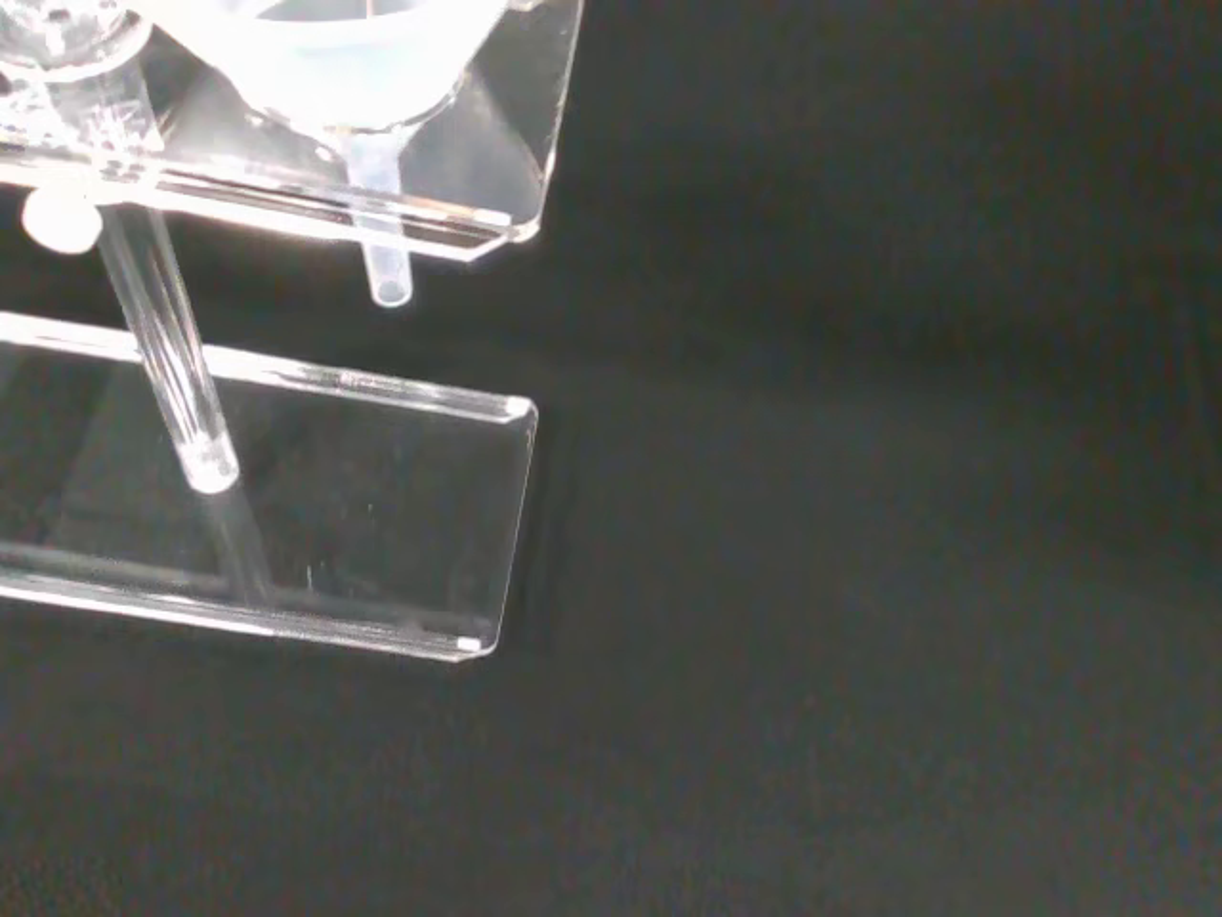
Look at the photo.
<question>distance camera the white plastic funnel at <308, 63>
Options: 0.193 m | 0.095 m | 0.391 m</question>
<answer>0.193 m</answer>
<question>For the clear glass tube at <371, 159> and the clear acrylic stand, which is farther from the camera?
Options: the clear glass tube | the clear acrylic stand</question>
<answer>the clear acrylic stand</answer>
